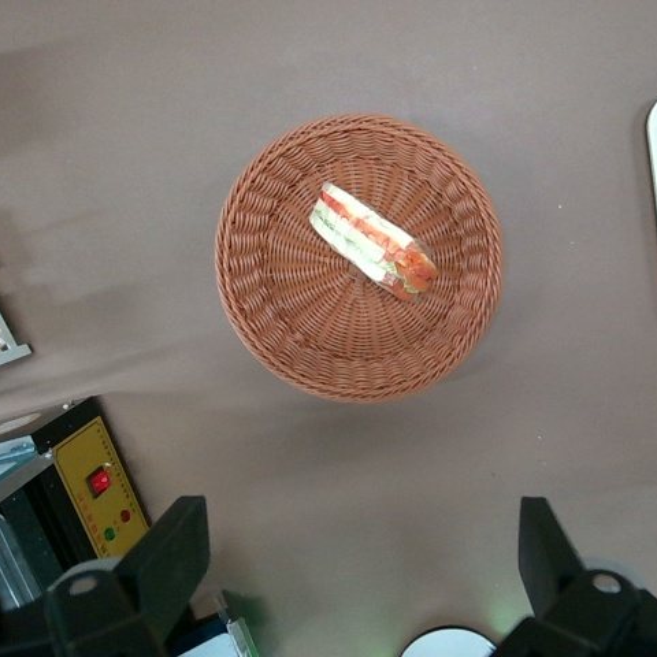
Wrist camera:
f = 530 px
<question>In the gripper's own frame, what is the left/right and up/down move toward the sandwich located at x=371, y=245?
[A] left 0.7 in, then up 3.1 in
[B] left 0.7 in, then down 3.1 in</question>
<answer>A</answer>
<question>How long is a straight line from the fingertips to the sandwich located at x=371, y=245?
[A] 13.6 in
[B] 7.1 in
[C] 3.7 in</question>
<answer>A</answer>
